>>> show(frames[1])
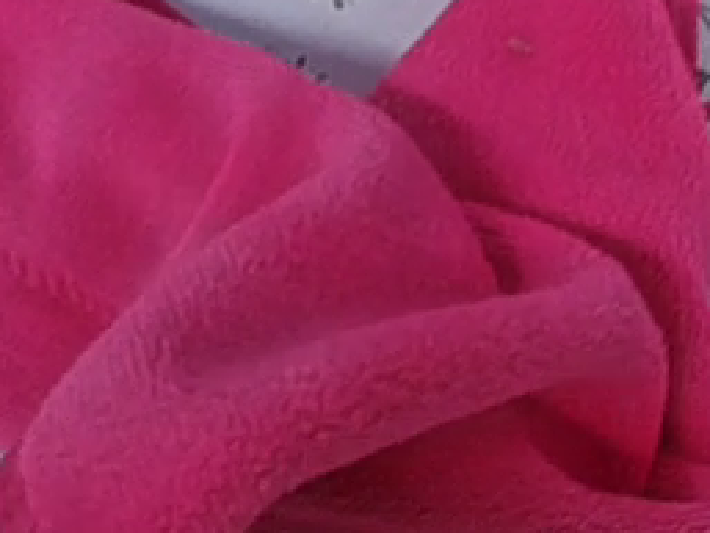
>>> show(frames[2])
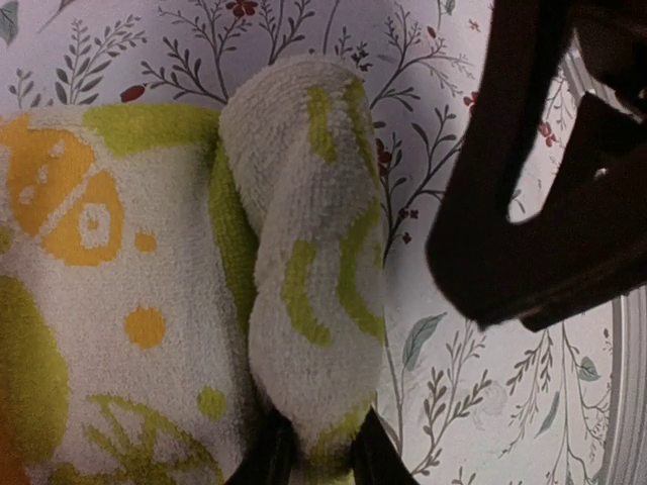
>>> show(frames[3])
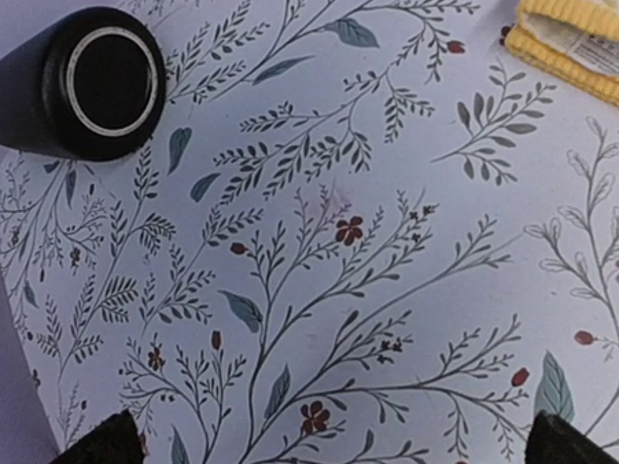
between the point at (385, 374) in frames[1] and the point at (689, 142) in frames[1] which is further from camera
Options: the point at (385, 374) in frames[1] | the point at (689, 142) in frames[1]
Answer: the point at (689, 142) in frames[1]
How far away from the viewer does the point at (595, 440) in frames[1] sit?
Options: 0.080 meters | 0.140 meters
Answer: 0.140 meters
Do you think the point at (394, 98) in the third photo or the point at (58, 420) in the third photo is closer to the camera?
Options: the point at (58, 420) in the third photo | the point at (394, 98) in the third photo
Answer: the point at (394, 98) in the third photo
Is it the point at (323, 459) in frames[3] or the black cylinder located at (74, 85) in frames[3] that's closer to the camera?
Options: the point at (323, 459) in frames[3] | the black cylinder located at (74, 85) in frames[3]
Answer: the point at (323, 459) in frames[3]
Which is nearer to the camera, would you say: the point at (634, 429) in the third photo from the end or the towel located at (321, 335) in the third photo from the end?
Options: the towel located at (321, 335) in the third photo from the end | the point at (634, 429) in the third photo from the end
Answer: the towel located at (321, 335) in the third photo from the end
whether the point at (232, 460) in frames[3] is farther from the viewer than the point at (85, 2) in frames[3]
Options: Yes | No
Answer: No
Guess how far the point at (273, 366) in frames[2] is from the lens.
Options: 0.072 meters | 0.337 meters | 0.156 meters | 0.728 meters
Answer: 0.072 meters
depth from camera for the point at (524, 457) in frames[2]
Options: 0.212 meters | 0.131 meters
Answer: 0.131 meters
